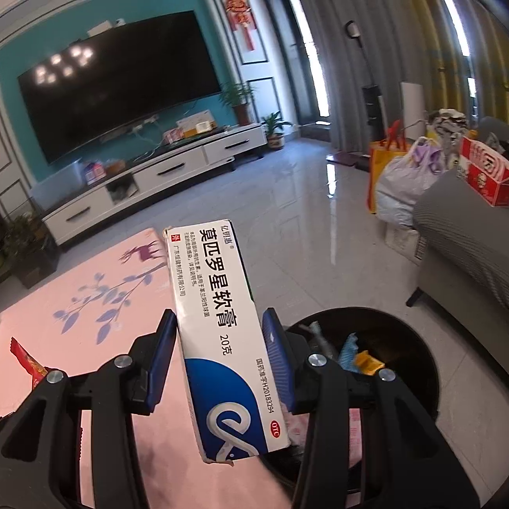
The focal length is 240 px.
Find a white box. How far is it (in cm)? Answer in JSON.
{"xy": [232, 393], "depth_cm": 9.8}
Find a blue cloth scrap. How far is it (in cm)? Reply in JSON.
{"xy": [350, 349], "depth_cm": 23.0}
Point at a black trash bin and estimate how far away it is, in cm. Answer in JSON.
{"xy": [389, 340], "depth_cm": 24.2}
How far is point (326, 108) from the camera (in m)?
2.156
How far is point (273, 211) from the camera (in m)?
1.328
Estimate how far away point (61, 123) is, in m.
1.442
